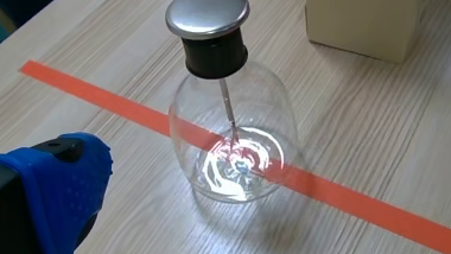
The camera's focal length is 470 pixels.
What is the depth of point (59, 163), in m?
0.09
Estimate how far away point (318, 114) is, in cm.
41.0
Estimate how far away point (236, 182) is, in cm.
34.1
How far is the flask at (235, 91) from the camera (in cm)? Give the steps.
Actual size ≈ 7.9 cm
Opposite edges: (170, 108), (279, 80)
Apparent size = sqrt((279 - 170)^2 + (108 - 80)^2) = 113 px
Depth = focal length * actual size / apparent size = 470 * 7.9 / 113 = 32.9 cm
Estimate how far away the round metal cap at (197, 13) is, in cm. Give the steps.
Actual size ≈ 4.8 cm
Opposite edges: (166, 13), (248, 13)
Apparent size = 248 - 166 = 82 px
Depth = focal length * actual size / apparent size = 470 * 4.8 / 82 = 27.5 cm
